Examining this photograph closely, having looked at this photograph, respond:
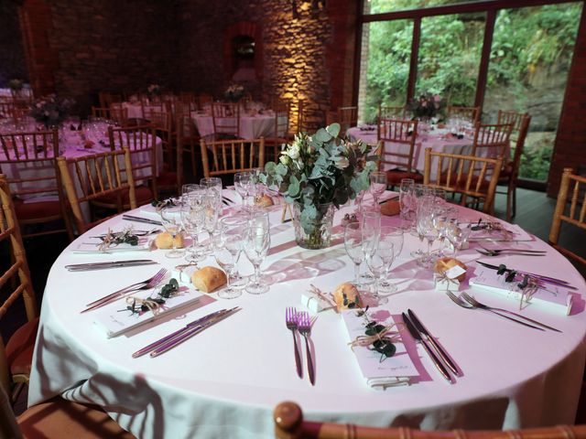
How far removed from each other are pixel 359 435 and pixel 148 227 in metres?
1.43

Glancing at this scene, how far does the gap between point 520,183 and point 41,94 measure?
8.48m

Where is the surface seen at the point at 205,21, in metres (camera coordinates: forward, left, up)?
(9.35, 1.92, 4.35)

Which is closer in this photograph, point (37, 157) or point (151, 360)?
point (151, 360)

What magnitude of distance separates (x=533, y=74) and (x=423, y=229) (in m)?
5.24

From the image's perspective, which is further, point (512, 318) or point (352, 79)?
point (352, 79)

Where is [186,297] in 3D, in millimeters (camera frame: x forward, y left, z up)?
(1224, 306, -225)

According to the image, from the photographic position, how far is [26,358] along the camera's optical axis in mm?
1435

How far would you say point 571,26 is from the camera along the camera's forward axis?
5184 mm

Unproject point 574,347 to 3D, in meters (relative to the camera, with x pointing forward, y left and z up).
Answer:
(1.02, -0.68, -0.31)

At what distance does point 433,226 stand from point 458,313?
415mm

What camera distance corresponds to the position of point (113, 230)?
1746 millimetres

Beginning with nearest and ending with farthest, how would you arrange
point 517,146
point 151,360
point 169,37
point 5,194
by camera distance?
1. point 151,360
2. point 5,194
3. point 517,146
4. point 169,37

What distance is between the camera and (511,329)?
109cm

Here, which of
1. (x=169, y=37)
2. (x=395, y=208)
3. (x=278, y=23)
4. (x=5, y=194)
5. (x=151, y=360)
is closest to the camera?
(x=151, y=360)

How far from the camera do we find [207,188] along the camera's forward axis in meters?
1.97

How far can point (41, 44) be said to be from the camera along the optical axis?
7949 millimetres

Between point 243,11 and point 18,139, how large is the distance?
620 cm

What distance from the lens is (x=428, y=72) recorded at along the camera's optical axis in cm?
654

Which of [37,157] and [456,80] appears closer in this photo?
[37,157]

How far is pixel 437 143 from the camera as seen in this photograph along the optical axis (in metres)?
4.08

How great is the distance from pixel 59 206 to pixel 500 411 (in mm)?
2973

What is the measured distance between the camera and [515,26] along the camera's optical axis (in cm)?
557
